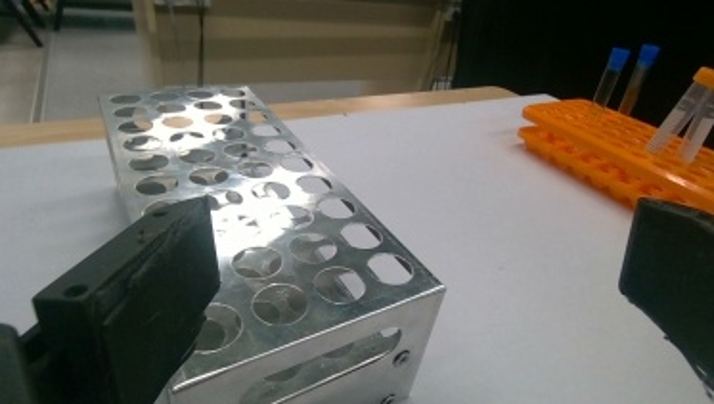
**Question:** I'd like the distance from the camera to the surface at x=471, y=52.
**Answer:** 150.6 cm

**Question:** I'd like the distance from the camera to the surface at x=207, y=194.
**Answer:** 20.0 cm

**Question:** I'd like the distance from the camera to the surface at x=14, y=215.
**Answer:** 28.6 cm

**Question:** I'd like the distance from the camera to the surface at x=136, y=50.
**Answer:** 289.2 cm

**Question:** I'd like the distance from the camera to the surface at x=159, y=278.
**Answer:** 7.0 cm

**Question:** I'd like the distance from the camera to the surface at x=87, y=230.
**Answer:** 28.1 cm

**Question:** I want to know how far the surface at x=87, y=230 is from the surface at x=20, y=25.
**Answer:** 379.0 cm

